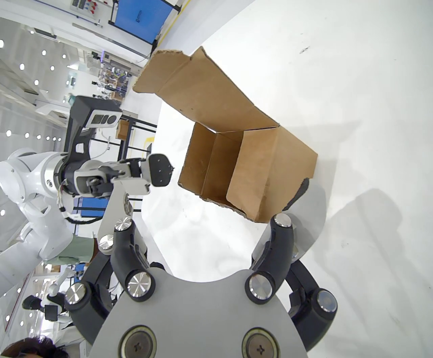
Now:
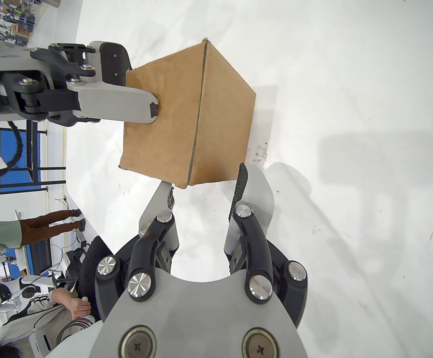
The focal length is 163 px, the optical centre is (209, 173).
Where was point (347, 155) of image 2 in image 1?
[362, 178]
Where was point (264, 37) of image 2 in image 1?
[292, 99]
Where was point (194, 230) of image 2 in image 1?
[241, 246]
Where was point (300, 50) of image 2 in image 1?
[318, 105]
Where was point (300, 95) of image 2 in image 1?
[321, 136]
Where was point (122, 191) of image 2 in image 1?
[186, 214]
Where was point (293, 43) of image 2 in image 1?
[313, 101]
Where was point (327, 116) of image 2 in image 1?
[343, 149]
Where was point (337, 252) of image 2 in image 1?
[365, 263]
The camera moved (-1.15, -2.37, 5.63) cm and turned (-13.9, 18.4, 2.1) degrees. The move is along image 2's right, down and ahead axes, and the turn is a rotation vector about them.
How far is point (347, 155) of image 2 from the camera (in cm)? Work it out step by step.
In image 1: (362, 178)
Lens distortion: too large to triangulate
Depth ≈ 10.8 cm
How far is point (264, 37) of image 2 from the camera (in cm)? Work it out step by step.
In image 1: (292, 99)
Lens distortion: too large to triangulate
Depth ≈ 13.6 cm
